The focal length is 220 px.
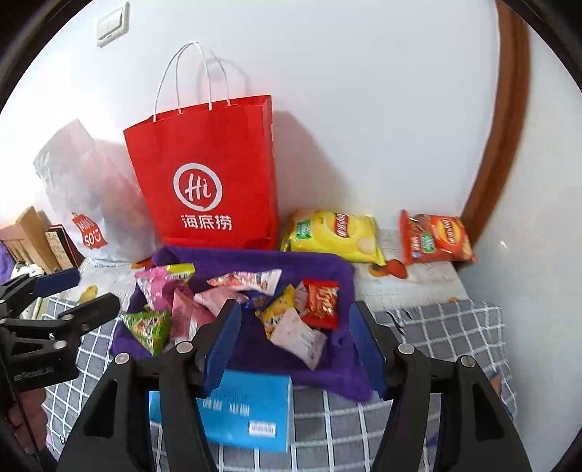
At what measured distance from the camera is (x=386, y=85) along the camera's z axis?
283 millimetres

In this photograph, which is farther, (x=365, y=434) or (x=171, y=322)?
(x=171, y=322)

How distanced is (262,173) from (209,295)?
7.22 inches

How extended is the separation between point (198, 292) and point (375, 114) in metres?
0.431

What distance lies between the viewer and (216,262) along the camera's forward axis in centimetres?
38.3

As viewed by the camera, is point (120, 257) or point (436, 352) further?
point (120, 257)

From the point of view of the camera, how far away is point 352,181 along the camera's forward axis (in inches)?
16.39

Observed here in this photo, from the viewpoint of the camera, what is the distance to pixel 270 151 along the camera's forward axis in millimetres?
307

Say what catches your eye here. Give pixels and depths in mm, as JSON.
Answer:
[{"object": "blue packet", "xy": [247, 410], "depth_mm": 171}, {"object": "cloth", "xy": [255, 348], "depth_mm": 277}, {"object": "pale pink packet", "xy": [298, 337], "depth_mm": 249}]

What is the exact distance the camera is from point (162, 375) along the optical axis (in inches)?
2.17

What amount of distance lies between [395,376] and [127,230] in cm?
45.5

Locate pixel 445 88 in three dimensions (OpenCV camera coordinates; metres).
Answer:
(0.275, -0.293, 0.264)

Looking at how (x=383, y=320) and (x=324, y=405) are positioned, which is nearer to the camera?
(x=324, y=405)

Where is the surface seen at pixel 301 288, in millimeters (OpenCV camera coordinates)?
(7, 57, 308)

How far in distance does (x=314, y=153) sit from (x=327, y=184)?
0.227ft

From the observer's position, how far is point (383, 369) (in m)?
0.066

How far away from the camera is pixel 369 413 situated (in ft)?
0.683

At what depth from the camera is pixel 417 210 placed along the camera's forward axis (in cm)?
45.4
